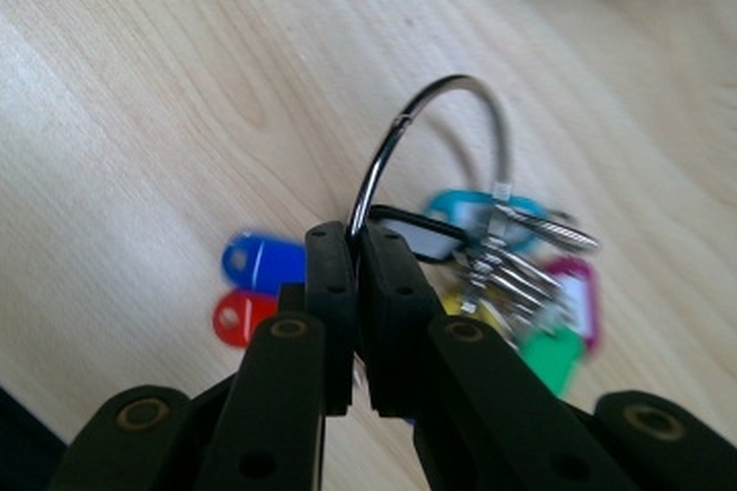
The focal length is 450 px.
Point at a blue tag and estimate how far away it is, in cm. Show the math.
Pixel: (263, 258)
Edges: (257, 292), (271, 236)
Span in pixels = √((271 - 257)² + (292 - 236)²) = 58 px
Actual span ≈ 2.1 cm
Distance = focal length × actual span / span in pixels = 450 × 2.1 / 58 = 16.3 cm
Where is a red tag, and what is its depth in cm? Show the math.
Pixel: (244, 307)
Edges: (219, 338), (257, 294)
Span in pixels = √((257 - 219)² + (338 - 294)²) = 58 px
Actual span ≈ 2.2 cm
Distance = focal length × actual span / span in pixels = 450 × 2.2 / 58 = 17.1 cm
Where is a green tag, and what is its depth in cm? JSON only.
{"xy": [551, 350], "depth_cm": 15.8}
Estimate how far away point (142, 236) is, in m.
0.154
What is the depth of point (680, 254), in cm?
18.2
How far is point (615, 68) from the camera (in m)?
0.160
